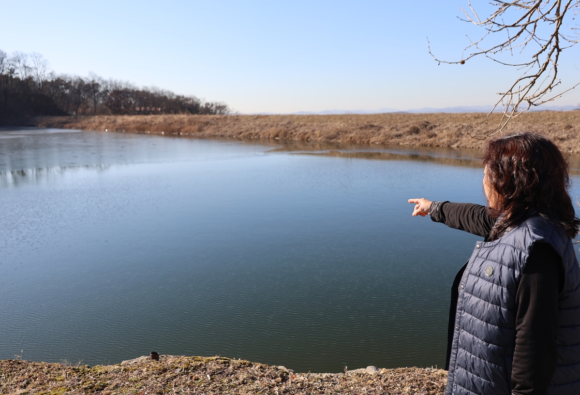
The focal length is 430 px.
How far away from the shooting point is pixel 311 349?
3.65 m

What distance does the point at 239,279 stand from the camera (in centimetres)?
510

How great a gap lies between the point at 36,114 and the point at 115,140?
29.3 m

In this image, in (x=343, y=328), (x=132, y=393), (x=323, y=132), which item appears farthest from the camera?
(x=323, y=132)

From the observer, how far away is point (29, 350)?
3649mm

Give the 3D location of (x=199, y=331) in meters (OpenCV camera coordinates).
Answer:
(-0.83, 1.22, 3.94)

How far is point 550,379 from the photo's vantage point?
1.35m

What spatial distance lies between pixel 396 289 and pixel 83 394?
3279mm

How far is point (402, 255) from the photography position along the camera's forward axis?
5.92 meters

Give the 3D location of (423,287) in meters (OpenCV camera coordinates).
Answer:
(1.50, 1.01, 4.86)

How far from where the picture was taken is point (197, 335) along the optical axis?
3.87m

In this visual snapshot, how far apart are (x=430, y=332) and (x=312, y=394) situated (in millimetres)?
1744

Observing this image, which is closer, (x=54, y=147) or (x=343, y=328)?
(x=343, y=328)

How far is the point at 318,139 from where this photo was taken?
2669 cm

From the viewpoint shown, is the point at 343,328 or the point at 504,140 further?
the point at 343,328

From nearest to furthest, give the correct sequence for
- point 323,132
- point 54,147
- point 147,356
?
1. point 147,356
2. point 54,147
3. point 323,132

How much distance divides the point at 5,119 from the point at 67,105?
13.5 metres

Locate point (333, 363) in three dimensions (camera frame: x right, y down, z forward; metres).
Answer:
(0.35, 1.33, 3.47)

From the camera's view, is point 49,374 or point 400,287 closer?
point 49,374

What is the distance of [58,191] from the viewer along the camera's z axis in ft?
34.2

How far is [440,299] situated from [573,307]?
335 cm

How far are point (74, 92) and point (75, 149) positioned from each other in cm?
4360

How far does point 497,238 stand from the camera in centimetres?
149
